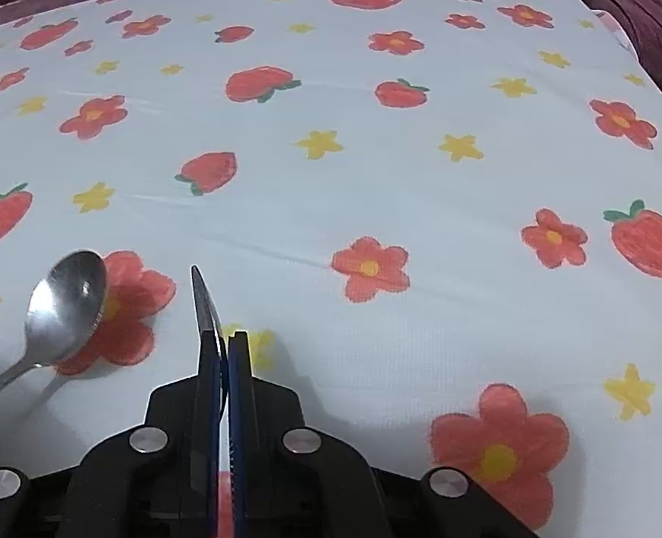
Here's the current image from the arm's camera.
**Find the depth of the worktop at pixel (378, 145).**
26.1 cm

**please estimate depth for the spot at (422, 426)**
16.4 cm

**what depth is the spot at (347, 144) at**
26.3 cm

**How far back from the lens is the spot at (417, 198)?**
23.4 cm

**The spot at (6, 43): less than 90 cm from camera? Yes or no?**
yes

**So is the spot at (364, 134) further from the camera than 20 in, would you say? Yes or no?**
no

